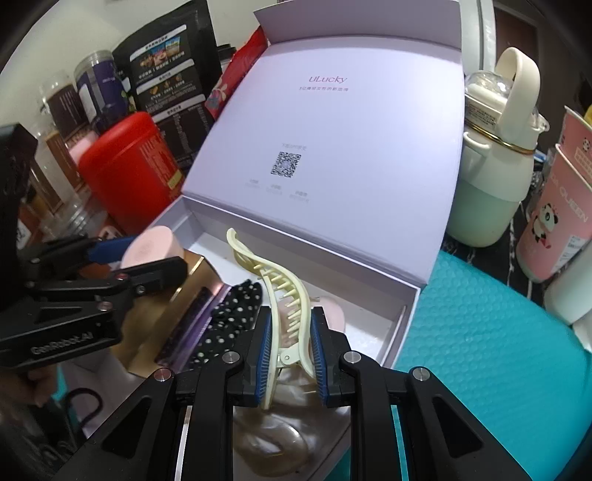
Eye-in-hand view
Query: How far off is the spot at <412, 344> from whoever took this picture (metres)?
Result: approx. 0.137 m
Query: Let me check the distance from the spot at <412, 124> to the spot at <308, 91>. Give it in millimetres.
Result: approx. 90 mm
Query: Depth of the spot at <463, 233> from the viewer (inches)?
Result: approx. 6.6 in
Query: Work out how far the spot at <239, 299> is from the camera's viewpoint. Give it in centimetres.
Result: approx. 16.3 cm
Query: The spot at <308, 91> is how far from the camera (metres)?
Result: approx. 0.155 m
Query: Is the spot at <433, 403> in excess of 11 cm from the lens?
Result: no
